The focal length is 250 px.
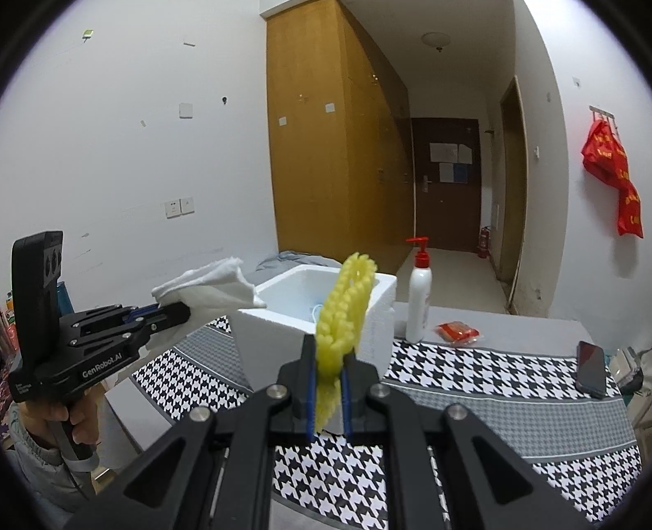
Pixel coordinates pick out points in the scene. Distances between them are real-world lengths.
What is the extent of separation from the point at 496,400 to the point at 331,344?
35.3 cm

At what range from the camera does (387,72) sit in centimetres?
207.0

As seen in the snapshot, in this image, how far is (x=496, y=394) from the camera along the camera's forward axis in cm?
28.5

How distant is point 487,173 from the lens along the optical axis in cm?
292.8

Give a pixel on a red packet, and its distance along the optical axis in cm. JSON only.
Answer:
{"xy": [459, 332], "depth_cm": 42.2}

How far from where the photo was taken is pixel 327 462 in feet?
0.763

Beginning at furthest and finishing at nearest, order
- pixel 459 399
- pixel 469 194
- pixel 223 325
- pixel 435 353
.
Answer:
1. pixel 469 194
2. pixel 223 325
3. pixel 435 353
4. pixel 459 399

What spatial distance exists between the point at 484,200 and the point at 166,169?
12.253 feet

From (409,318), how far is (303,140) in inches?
55.21

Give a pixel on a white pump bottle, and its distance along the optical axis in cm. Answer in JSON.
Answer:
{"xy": [419, 297], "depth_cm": 41.7}

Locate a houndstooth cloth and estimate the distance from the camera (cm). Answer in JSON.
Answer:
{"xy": [471, 376], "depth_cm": 33.7}

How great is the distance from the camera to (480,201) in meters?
3.116

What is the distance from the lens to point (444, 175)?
326.1cm

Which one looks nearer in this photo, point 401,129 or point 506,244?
point 506,244

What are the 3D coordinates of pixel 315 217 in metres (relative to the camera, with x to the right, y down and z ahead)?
(-0.068, -0.309, 1.623)

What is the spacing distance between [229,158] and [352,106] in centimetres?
83.0

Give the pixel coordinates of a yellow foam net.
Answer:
(343, 309)

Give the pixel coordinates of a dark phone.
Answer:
(591,369)

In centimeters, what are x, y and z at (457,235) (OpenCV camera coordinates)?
(197.0, -46.8, 344.0)

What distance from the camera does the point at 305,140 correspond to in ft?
4.848

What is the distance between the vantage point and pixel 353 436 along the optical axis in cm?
6.0

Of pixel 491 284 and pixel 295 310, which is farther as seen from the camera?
pixel 491 284
